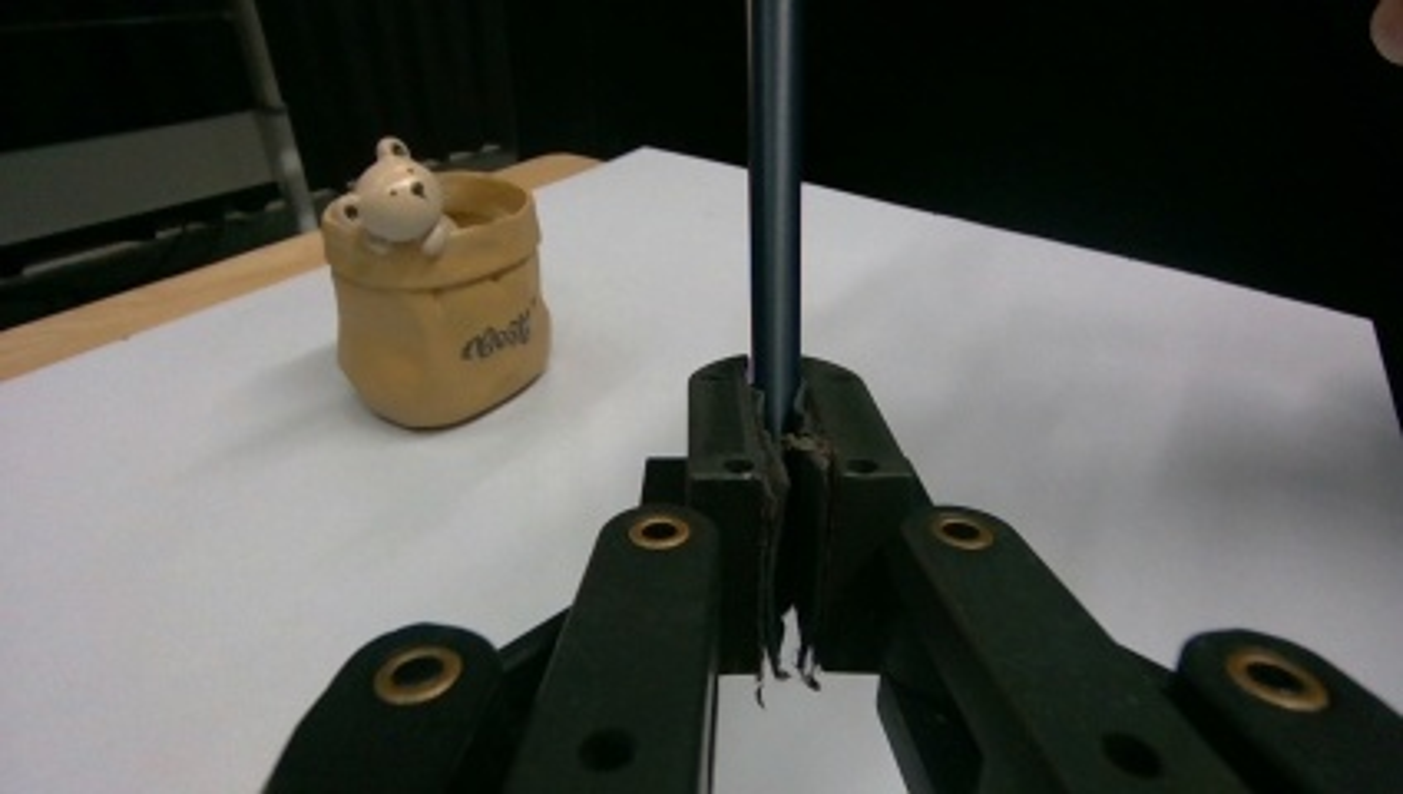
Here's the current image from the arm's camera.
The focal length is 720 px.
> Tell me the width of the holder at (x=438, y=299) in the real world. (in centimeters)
Approximately 7.3 centimeters.
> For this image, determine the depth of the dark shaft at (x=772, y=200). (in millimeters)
Approximately 87 millimeters.
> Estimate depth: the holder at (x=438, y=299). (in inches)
Approximately 10.0 inches.
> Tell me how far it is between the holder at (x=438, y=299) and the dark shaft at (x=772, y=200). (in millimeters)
Approximately 197 millimeters.
